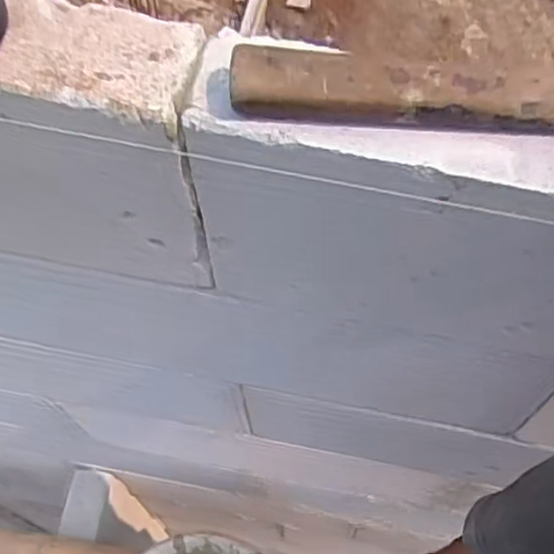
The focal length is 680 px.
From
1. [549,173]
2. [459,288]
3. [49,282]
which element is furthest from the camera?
[49,282]

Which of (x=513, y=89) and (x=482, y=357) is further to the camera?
(x=482, y=357)

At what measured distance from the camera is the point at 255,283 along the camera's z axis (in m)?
0.556

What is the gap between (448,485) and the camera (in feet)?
3.110

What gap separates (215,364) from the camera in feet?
2.395

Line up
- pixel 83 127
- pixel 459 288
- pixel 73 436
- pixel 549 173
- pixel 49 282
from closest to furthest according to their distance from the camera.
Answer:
1. pixel 549 173
2. pixel 83 127
3. pixel 459 288
4. pixel 49 282
5. pixel 73 436

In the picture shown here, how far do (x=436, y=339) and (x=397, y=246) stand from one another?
0.431ft

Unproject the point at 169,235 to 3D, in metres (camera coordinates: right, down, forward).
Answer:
(-0.078, -0.027, 0.527)

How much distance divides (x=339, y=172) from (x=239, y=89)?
0.070 meters

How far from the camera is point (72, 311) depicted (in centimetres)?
69.7

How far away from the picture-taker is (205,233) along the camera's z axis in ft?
1.675

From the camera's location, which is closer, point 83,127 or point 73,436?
point 83,127

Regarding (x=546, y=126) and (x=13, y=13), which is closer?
(x=546, y=126)

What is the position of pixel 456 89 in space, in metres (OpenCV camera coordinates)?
(0.098, -0.099, 0.390)

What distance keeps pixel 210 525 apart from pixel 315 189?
1.430 meters

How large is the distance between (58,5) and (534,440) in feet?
1.912

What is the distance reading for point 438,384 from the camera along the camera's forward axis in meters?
0.644

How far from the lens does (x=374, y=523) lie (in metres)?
1.282

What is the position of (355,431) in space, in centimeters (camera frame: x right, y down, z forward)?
(9.8, 19.2, 82.6)

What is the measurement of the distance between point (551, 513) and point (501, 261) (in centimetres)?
16.6

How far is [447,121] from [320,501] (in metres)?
0.975

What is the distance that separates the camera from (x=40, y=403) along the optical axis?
103.9 cm

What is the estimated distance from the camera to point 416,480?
967 millimetres
